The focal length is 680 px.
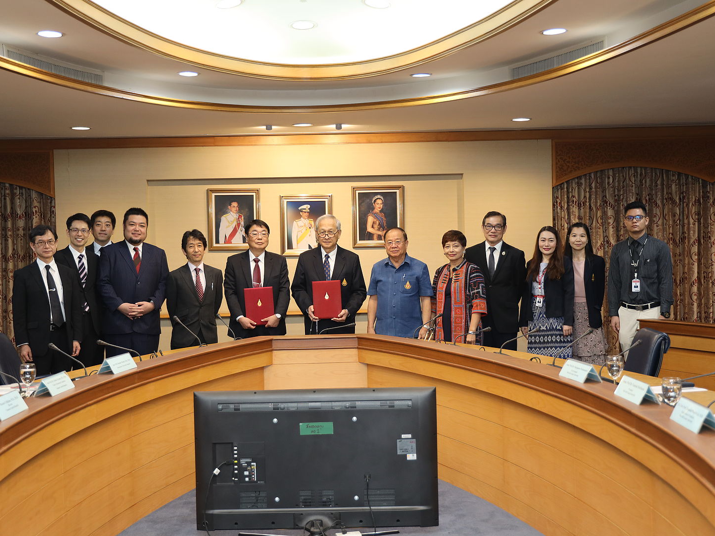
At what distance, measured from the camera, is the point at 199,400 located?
6.43 ft

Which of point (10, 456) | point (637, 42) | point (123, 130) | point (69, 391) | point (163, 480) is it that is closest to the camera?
point (10, 456)

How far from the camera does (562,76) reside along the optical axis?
4894 millimetres

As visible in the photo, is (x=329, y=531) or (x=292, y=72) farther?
(x=292, y=72)

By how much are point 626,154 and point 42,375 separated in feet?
19.7

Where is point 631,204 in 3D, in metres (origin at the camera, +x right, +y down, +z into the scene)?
(2.17, -0.50, 5.41)

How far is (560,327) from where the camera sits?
15.8 ft

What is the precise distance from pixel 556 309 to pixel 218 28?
3258mm

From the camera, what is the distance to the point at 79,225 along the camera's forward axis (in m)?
4.74

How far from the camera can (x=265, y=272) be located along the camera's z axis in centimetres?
475

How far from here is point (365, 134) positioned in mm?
7284

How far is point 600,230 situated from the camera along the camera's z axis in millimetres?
7329

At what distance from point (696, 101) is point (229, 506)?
5650 mm

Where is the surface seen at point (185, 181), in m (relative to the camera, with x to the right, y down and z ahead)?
(-1.86, -0.94, 7.31)

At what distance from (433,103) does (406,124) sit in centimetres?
106

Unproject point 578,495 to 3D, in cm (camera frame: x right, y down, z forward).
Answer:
(80, 82, 246)

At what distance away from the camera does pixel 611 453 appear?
7.42ft

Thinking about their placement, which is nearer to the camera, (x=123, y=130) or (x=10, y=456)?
(x=10, y=456)

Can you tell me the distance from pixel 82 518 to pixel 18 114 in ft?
14.7

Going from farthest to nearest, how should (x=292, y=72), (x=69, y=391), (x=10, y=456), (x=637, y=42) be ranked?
(x=292, y=72) > (x=637, y=42) > (x=69, y=391) > (x=10, y=456)

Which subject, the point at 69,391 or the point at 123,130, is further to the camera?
the point at 123,130

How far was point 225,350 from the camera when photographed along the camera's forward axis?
361cm

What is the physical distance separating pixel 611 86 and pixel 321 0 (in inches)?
91.4
